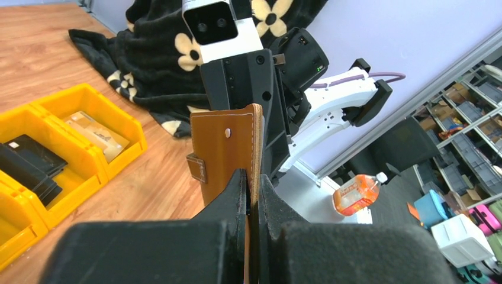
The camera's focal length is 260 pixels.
1. Straight-line distance, gripper fingertips to the yellow three-compartment bin at pixel (x=28, y=219)? In millimetres, please.
384mm.
